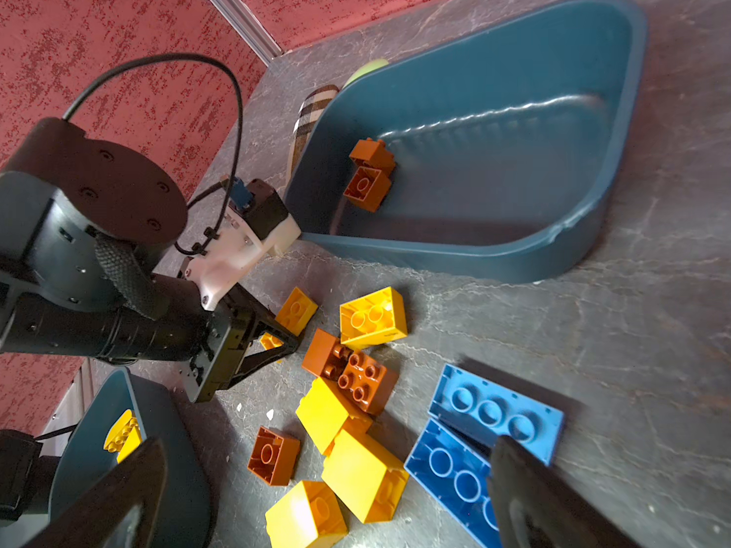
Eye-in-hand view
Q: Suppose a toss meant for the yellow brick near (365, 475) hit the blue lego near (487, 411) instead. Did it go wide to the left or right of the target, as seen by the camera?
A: right
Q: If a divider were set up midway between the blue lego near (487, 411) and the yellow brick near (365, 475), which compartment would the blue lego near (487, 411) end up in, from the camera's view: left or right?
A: right
